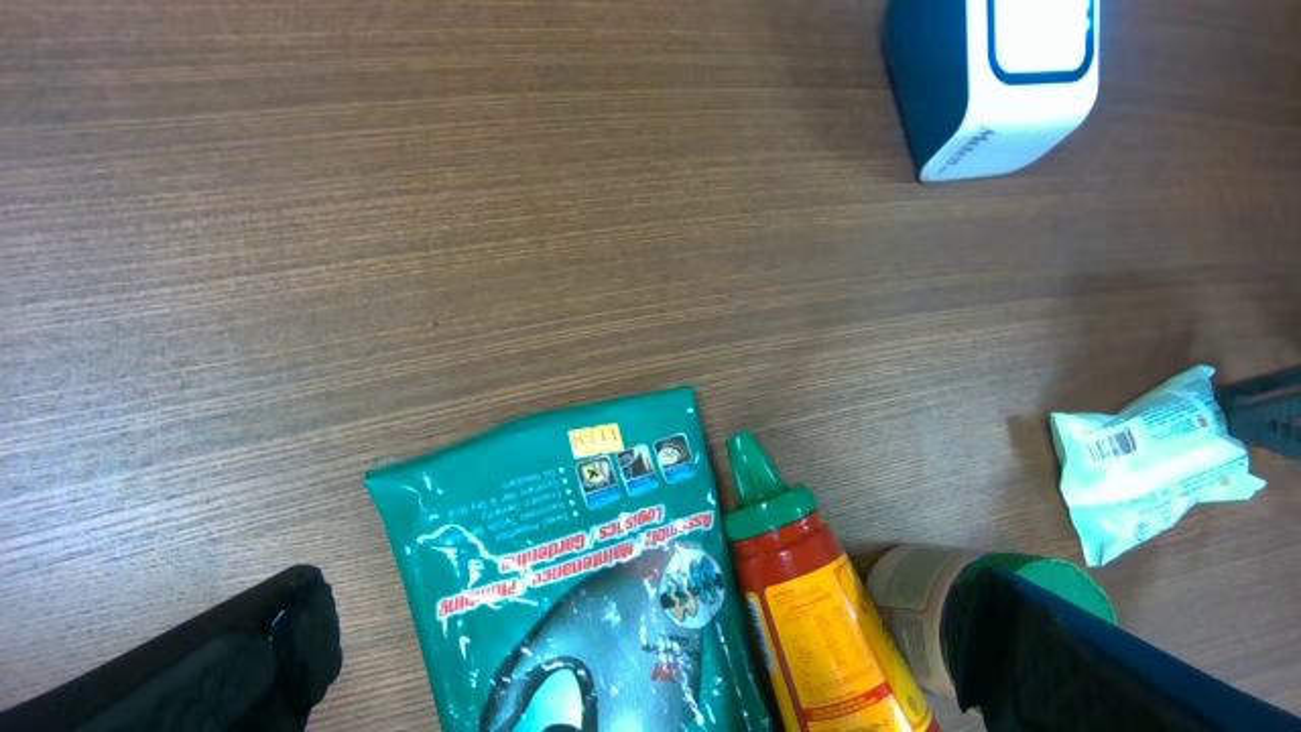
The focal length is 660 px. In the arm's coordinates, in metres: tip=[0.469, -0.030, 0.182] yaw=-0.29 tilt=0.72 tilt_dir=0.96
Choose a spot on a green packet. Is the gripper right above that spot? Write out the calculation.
Green packet: pixel (553, 521)
Spot straight below the gripper: (530, 544)
Offset right in the image ≈ 0.009 m
Offset up in the image ≈ 0.009 m
Image right, in the arm's axes = (cos(yaw), sin(yaw)) = (cos(-0.29), sin(-0.29)) = (0.958, -0.286)
Image up, in the arm's axes = (-sin(yaw), cos(yaw)) = (0.286, 0.958)
Move = offset right · image right + offset up · image up = 0.009 · (0.958, -0.286) + 0.009 · (0.286, 0.958) = (0.011, 0.006) m
Goal = tip + move = (0.469, -0.030) + (0.011, 0.006) = (0.480, -0.024) m
Distance to move = √(0.011² + 0.006²) = 0.013 m
Lined up (within 0.02 m)? 0.013 < 0.02, so yes
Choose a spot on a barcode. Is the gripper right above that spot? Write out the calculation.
Barcode: pixel (1108, 448)
Spot straight below the gripper: (530, 544)
Offset right in the image ≈ 0.308 m
Offset up in the image ≈ 0.049 m
Image right, in the arm's axes = (cos(yaw), sin(yaw)) = (cos(-0.29), sin(-0.29)) = (0.958, -0.286)
Image up, in the arm's axes = (-sin(yaw), cos(yaw)) = (0.286, 0.958)
Move = offset right · image right + offset up · image up = 0.308 · (0.958, -0.286) + 0.049 · (0.286, 0.958) = (0.309, -0.041) m
Goal = tip + move = (0.469, -0.030) + (0.309, -0.041) = (0.778, -0.071) m
Distance to move = √(0.309² + (-0.041)²) = 0.312 m
Lined up (within 0.02 m)? 0.312 ≥ 0.02, so no
